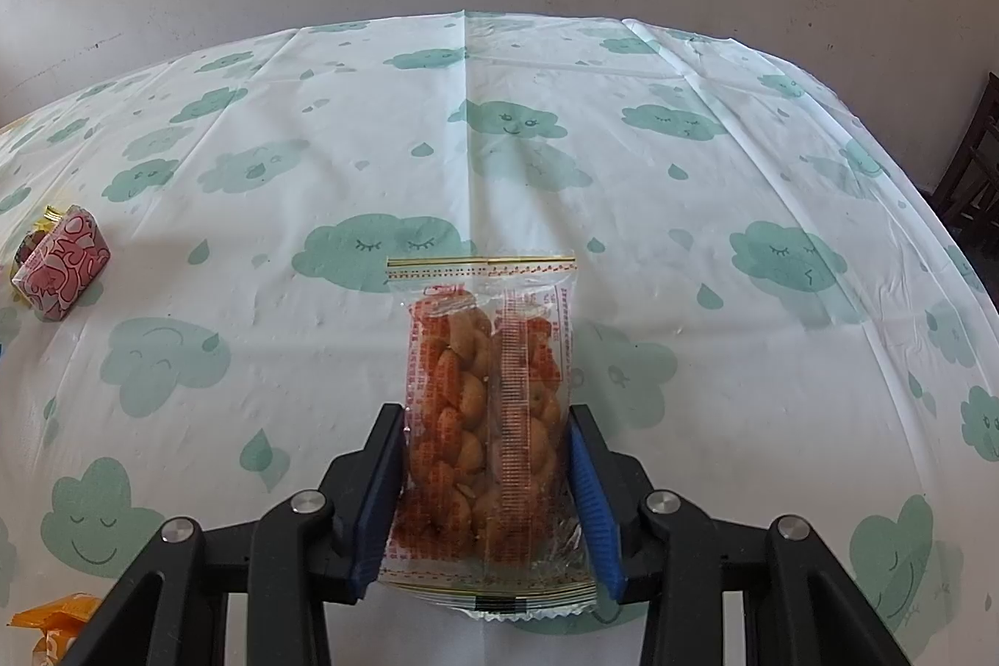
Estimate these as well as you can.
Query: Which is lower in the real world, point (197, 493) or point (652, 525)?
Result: Point (197, 493).
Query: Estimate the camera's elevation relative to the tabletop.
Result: 12.4 centimetres.
